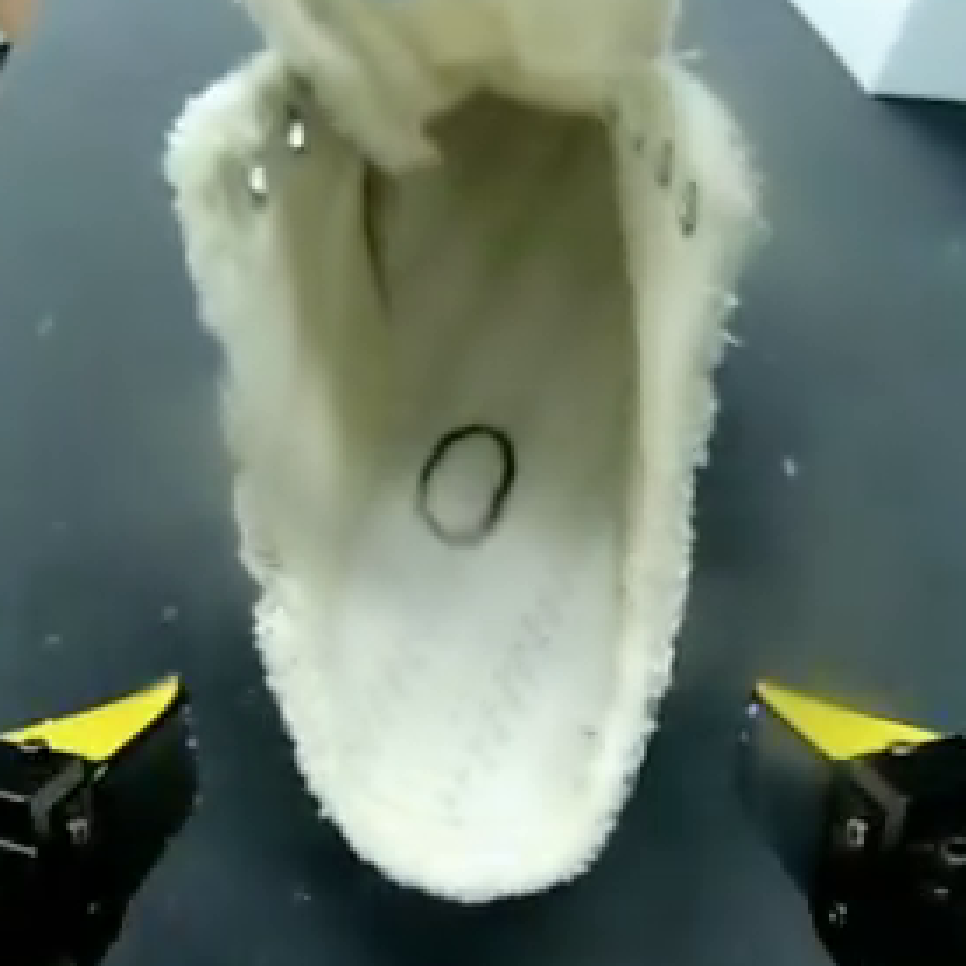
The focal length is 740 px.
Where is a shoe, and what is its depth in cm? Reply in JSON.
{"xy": [456, 414], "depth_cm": 18.5}
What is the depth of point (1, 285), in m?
0.21
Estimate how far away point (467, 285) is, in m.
0.20
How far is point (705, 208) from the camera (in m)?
0.11
